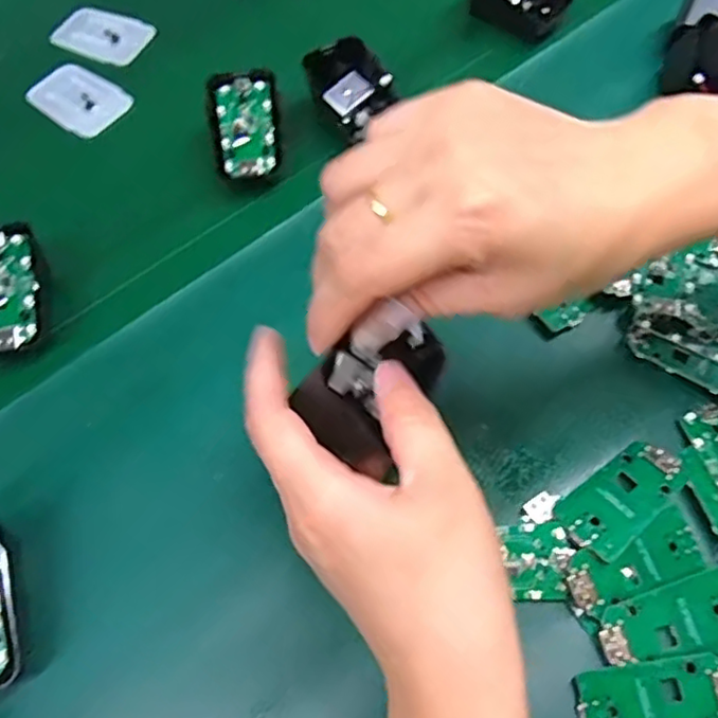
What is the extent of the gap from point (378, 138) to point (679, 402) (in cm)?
20.4

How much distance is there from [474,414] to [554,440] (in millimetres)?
40

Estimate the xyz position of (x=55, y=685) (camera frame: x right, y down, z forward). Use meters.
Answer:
(-0.128, 0.138, 0.281)

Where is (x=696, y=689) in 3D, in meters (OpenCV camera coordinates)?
(0.136, 0.133, 0.268)

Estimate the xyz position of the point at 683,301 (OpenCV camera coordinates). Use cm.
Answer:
(16.6, -3.0, 34.0)

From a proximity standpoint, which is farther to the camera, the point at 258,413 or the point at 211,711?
the point at 211,711

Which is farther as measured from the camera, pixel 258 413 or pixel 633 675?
pixel 633 675

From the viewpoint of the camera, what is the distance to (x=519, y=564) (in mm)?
290

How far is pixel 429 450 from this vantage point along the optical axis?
21.4cm

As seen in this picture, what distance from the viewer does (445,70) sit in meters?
0.652

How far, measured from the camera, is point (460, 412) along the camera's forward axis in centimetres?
33.2

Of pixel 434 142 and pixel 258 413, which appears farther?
pixel 258 413

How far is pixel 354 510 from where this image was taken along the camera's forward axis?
0.203 meters

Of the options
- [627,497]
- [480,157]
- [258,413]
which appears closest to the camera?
[480,157]

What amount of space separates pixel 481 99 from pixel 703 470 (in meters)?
0.202

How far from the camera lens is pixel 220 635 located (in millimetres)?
288

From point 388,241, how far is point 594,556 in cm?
17.4

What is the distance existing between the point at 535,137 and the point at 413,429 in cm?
10.0

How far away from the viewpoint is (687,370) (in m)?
0.329

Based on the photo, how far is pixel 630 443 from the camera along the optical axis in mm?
315

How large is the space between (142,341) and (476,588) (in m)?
0.225

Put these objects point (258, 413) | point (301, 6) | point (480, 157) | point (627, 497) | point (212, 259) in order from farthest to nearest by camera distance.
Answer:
point (301, 6)
point (212, 259)
point (627, 497)
point (258, 413)
point (480, 157)

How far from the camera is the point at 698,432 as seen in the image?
31.6cm
